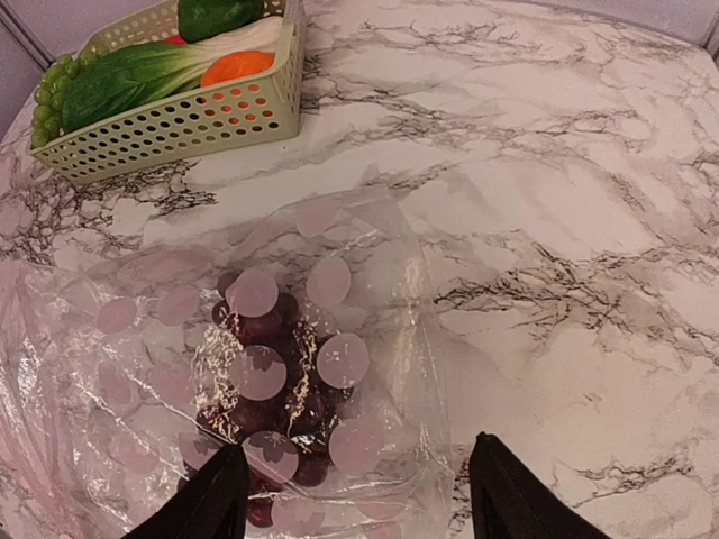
The pale green lattice basket @ column 248, row 111 and the green pepper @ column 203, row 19 differ in distance from the gripper's fingertips, and the farther object is the green pepper.
Comparing the bok choy and the bagged fake food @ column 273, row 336, the object at the smaller distance from the gripper's fingertips is the bagged fake food.
